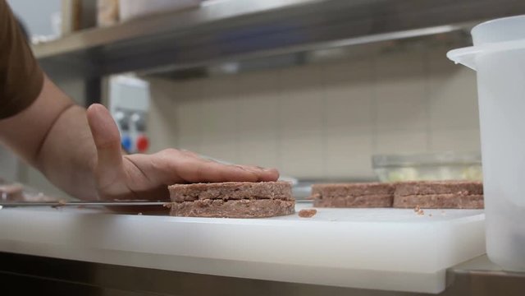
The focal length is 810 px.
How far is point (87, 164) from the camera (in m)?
0.926
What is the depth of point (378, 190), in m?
0.931
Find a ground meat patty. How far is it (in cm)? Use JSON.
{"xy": [233, 209], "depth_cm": 72.0}
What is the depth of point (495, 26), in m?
0.584
